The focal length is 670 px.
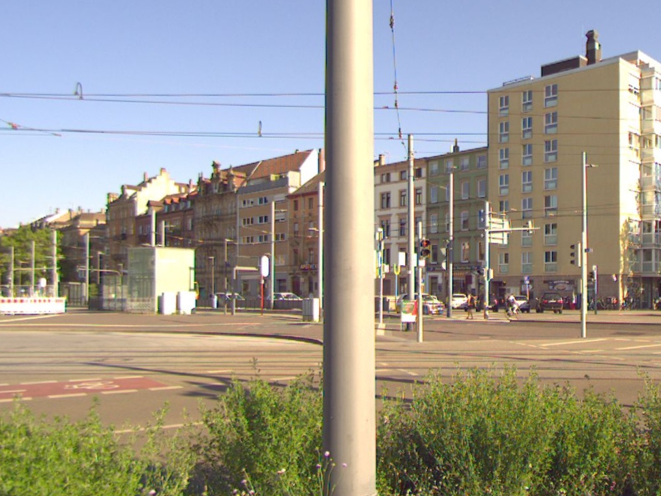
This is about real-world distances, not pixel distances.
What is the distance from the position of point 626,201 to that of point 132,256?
144ft

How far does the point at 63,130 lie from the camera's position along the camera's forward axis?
21145 mm

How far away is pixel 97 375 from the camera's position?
1243 cm

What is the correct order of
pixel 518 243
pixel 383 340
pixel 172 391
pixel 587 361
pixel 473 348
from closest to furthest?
pixel 172 391 < pixel 587 361 < pixel 473 348 < pixel 383 340 < pixel 518 243

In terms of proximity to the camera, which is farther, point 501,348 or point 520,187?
point 520,187

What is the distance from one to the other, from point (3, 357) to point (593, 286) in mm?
55365

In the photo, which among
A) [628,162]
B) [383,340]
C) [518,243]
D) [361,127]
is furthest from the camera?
[518,243]

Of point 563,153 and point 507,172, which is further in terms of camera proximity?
point 507,172

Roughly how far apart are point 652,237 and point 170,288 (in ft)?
146

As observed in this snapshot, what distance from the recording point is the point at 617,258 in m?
59.5

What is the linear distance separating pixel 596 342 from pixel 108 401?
43.6ft

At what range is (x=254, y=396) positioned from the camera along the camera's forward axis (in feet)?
31.7

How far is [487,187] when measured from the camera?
71494mm

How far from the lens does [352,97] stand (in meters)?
3.60

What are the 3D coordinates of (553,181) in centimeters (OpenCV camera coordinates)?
(2227, -646, 6493)

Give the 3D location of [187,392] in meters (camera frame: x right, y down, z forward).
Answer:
(-2.05, 2.05, 10.26)

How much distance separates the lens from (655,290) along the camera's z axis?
6506 centimetres

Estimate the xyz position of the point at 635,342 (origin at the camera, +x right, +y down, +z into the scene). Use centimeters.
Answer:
(858, 256, 1778)

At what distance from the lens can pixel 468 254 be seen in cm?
7330

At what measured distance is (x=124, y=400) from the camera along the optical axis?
378 inches

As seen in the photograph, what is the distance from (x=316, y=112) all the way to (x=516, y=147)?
2704 inches

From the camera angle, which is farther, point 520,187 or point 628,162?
point 520,187

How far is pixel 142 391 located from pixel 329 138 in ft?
25.4
